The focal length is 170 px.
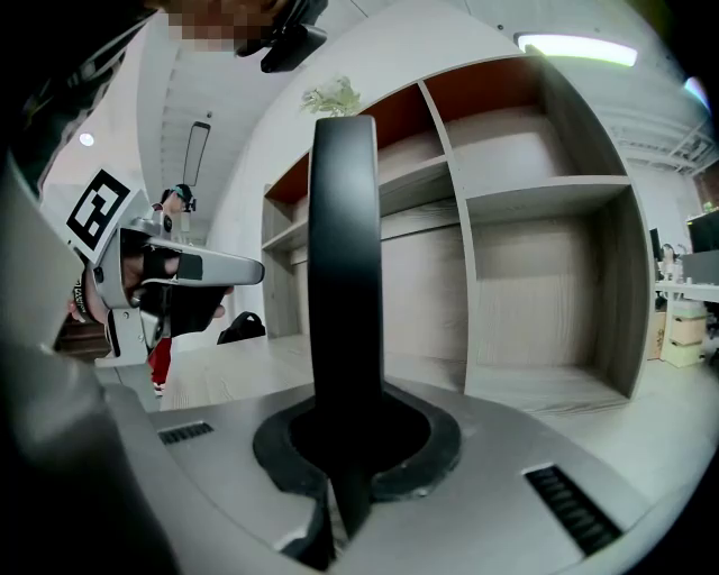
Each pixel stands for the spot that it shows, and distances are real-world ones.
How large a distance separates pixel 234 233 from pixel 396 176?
1943mm

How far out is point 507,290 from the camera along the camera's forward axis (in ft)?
0.92

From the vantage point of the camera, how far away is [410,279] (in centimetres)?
40.8

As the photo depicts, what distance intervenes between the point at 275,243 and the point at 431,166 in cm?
58.7

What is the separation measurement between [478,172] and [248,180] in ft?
6.38

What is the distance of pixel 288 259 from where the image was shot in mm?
744

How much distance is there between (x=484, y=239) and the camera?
29.9 cm

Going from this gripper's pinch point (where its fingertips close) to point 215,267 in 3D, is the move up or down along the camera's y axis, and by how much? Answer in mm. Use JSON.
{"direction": "up", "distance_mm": 69}

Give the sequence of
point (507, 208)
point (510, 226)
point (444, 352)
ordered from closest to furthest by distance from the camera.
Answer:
point (507, 208)
point (510, 226)
point (444, 352)

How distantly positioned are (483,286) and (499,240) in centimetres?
10.1

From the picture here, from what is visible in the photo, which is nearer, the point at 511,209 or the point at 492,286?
the point at 511,209

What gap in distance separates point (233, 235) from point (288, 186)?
4.712 ft

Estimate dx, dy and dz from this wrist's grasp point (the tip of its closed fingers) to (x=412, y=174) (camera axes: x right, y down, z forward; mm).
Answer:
(97, -248, 149)

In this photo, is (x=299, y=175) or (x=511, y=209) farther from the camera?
(x=299, y=175)

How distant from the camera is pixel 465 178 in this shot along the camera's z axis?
0.33 metres

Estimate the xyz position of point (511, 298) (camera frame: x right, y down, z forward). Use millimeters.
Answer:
(303, 23, 274)

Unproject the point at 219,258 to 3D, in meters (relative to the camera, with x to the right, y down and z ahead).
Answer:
(-0.121, -0.024, 0.121)

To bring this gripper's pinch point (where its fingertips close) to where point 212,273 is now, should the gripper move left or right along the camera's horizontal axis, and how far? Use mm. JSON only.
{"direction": "left", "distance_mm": 118}

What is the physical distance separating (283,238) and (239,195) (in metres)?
1.67

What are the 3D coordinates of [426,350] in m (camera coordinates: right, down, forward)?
(0.161, 0.158, 0.387)

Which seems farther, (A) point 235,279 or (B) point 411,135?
(B) point 411,135

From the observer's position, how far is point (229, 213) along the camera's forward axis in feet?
5.73

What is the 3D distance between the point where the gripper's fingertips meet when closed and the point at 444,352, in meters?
0.34

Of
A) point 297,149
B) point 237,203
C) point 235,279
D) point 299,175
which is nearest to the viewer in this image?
point 235,279

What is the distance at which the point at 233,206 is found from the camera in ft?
5.48

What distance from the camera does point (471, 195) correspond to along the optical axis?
19.6cm

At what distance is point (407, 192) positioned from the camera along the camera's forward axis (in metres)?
0.31
